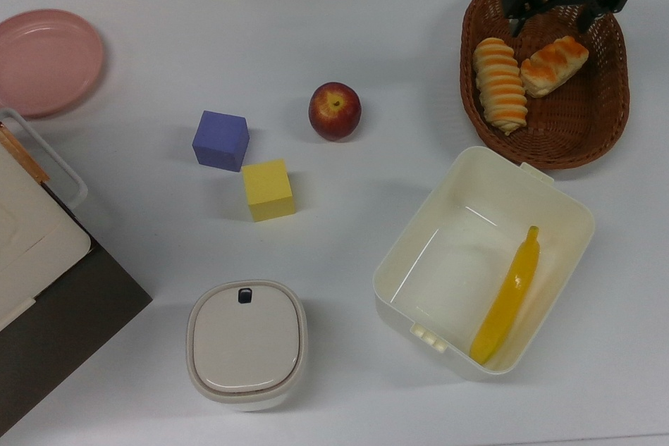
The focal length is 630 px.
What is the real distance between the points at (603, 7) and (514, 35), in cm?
11.0
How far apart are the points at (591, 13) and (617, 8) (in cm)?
3.0
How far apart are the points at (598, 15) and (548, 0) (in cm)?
8.7
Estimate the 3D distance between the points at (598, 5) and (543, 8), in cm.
6.8
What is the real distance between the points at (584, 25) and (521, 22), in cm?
9.2
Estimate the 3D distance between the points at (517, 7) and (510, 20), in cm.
4.4
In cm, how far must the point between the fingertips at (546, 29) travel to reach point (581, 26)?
4.5
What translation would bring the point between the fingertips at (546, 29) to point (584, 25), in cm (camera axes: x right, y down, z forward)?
4.5, -0.1, -1.4
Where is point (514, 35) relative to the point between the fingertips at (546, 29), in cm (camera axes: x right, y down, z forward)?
-4.5, 1.2, -1.4
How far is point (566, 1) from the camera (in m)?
0.740
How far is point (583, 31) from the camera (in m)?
0.818
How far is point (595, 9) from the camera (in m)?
0.767
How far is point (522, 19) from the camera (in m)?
0.776
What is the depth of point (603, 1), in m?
0.783
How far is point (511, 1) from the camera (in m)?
0.765
